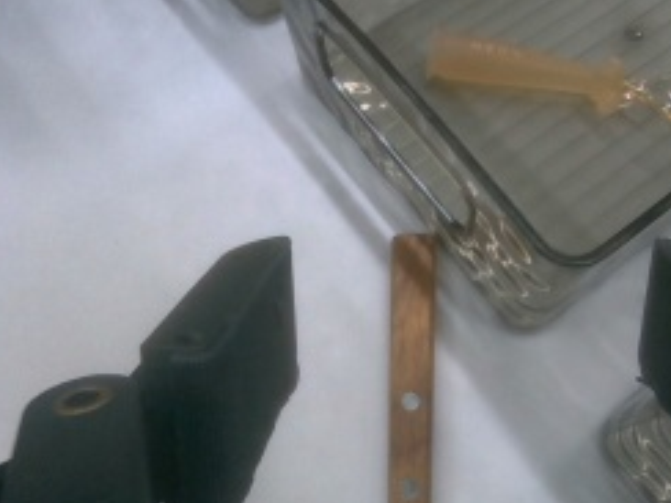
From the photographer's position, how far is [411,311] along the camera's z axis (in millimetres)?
209

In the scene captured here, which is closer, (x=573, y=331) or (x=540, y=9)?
(x=573, y=331)

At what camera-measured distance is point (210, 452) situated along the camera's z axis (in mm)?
72

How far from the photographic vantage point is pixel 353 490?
198mm

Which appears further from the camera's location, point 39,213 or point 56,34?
point 56,34

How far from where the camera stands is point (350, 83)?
21.8 cm

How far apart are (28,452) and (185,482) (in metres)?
0.018

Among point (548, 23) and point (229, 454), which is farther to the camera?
point (548, 23)

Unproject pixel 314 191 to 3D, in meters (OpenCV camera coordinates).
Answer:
(-0.008, -0.024, 0.241)

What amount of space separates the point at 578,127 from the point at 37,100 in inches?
9.13

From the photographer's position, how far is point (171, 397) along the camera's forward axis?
0.070 m

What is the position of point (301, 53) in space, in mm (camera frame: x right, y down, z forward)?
(-13, -78, 238)

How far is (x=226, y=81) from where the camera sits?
26.7 centimetres

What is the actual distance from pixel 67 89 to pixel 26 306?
0.098 metres

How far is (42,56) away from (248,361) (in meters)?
0.258

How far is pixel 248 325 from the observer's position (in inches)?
3.15

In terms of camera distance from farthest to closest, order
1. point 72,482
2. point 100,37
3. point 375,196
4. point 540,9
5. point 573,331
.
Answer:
point 100,37
point 540,9
point 375,196
point 573,331
point 72,482

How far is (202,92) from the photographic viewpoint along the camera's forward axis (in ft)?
0.874

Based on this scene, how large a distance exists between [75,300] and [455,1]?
7.94 inches

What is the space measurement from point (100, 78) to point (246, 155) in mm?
80

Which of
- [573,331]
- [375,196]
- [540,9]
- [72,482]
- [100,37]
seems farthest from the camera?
[100,37]

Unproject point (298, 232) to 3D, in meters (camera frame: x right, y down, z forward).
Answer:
(-0.014, -0.008, 0.235)

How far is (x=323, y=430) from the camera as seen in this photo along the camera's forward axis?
0.207 meters
